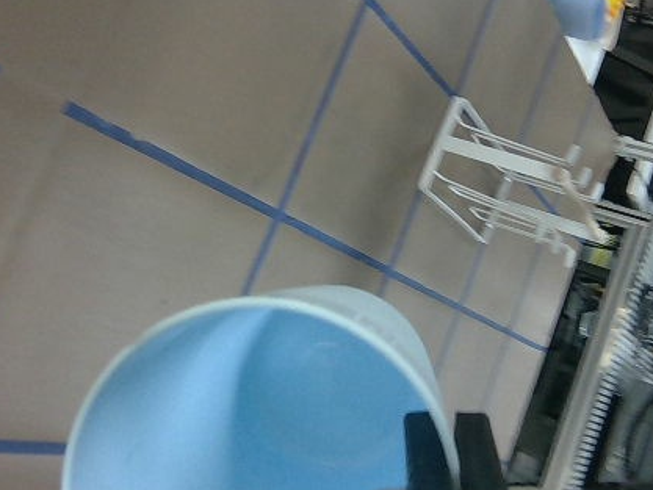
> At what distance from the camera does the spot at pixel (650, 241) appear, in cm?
199.4 cm
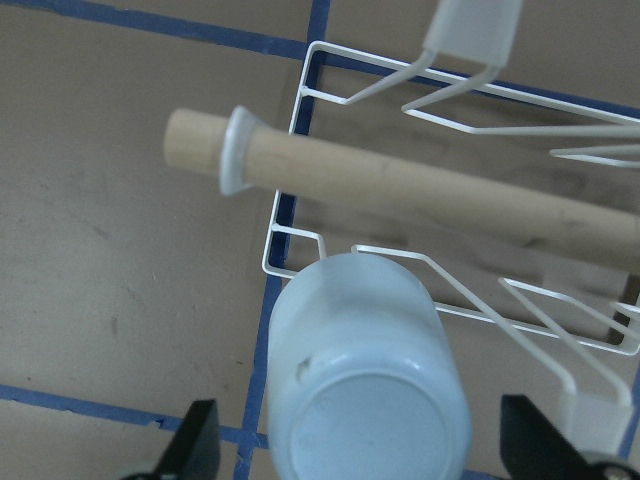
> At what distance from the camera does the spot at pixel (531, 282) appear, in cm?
28.0 cm
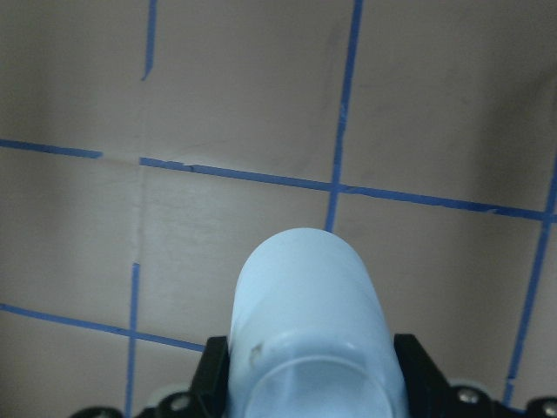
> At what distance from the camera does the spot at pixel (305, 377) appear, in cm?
12.1 cm
